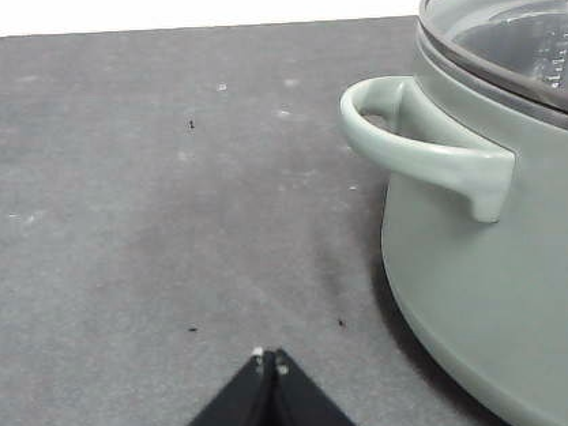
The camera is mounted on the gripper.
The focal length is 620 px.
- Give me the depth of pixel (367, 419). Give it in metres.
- approx. 0.255 metres
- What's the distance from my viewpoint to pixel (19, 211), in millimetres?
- approx. 394 millimetres
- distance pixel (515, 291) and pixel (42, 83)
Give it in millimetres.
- approx. 515 millimetres
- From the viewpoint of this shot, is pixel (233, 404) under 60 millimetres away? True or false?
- false
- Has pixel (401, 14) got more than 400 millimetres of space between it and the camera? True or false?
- true
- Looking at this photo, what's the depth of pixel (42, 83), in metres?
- approx. 0.593 metres
